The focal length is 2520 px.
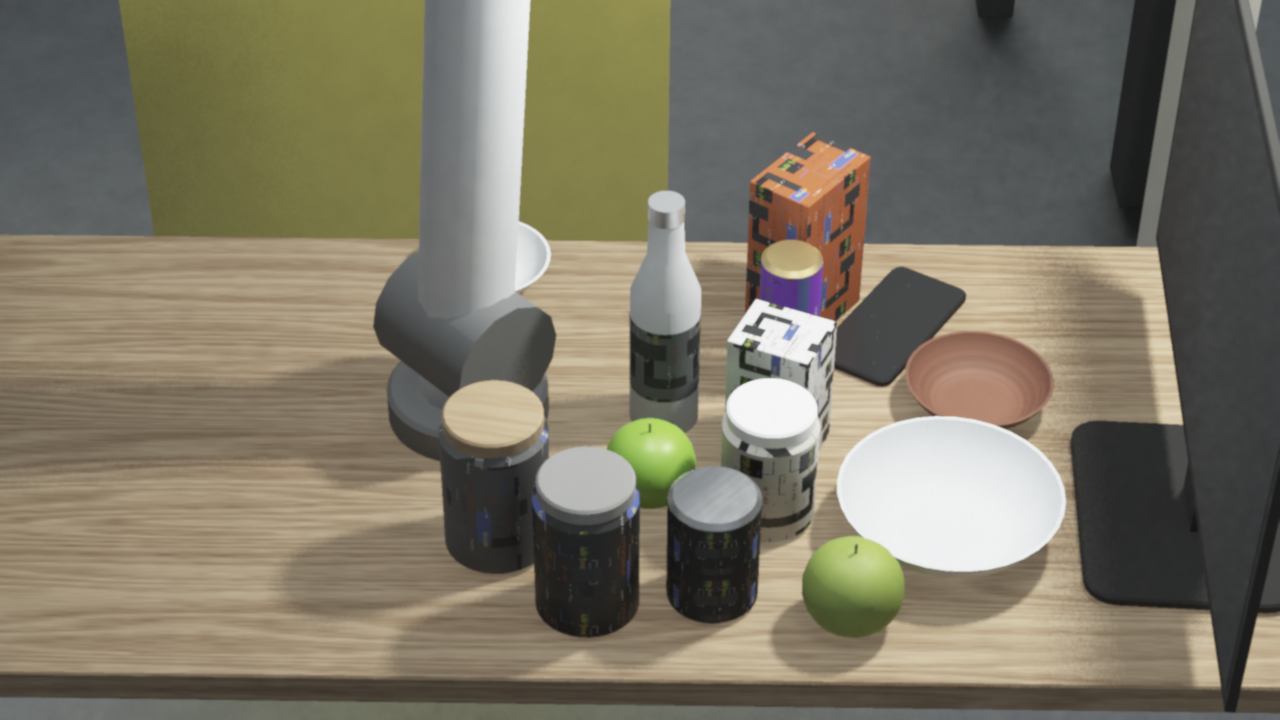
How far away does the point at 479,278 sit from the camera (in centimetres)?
206.7

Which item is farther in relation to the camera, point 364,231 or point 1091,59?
point 1091,59

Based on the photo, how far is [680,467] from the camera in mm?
2074

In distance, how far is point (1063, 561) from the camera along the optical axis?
6.775 ft

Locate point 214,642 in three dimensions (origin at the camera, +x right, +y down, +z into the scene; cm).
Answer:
(-33.7, 22.4, 199.1)

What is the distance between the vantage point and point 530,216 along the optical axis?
11.219ft

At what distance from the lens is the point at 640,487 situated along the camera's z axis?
2.070 meters

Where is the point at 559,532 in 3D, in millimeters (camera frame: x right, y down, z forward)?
(-61, 132, 1922)

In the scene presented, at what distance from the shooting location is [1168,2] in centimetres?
369.0

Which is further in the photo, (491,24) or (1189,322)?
(1189,322)

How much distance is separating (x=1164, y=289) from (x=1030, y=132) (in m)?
1.910

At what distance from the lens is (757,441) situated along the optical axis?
2.010 meters

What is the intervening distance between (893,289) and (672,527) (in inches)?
18.29

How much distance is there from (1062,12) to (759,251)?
2.286m

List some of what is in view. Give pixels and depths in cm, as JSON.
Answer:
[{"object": "box", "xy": [814, 215], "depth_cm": 218.2}]

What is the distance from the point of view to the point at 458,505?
6.589ft

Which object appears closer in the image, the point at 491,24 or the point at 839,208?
the point at 491,24

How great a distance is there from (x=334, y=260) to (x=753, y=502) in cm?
59.8
